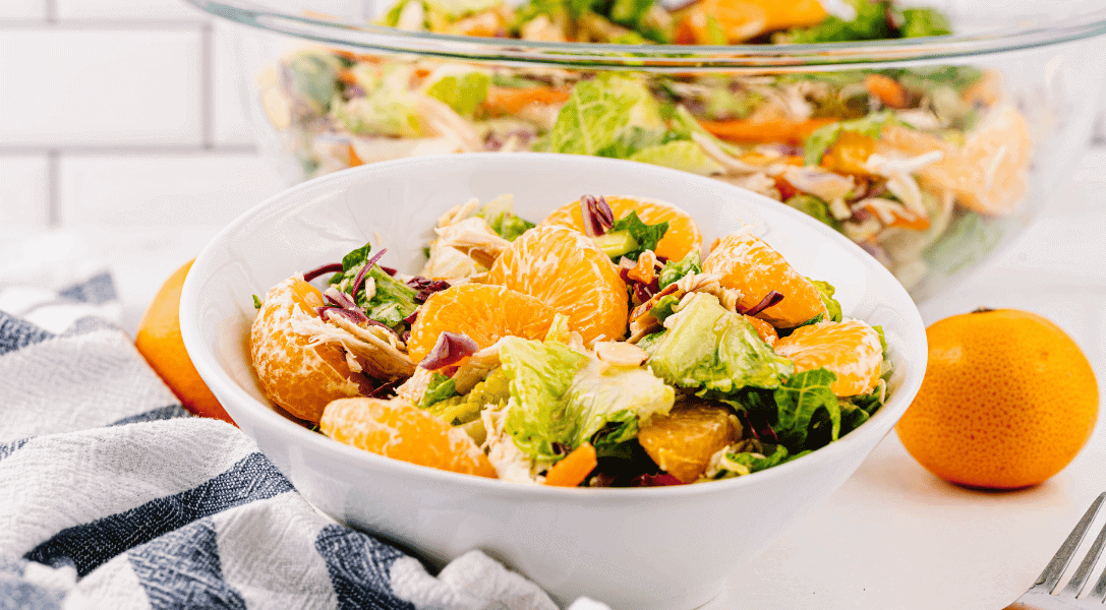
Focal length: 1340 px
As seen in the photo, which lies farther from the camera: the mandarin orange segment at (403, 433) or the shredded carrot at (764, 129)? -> shredded carrot
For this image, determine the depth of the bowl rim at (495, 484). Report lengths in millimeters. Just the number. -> 302
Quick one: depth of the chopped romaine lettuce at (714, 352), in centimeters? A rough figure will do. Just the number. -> 34
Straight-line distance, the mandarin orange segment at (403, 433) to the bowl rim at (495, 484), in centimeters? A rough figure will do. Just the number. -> 3
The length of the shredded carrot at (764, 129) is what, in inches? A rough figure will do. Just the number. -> 2
